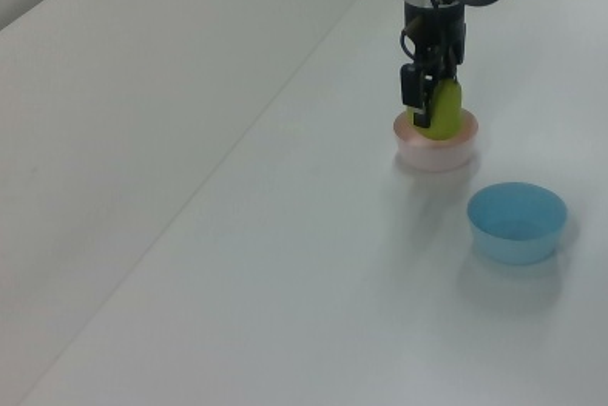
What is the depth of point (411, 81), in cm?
116.6
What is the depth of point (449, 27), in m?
1.147
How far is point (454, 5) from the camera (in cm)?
114.7
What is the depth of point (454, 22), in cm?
114.7
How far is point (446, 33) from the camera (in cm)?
115.1
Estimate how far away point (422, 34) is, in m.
1.154
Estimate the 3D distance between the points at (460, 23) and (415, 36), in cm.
5.7
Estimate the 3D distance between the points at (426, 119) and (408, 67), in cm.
9.2
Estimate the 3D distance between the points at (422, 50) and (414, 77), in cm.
3.8
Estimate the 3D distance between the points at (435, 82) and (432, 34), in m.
0.071
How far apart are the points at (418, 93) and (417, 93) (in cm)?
0.2
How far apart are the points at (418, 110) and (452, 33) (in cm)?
11.5
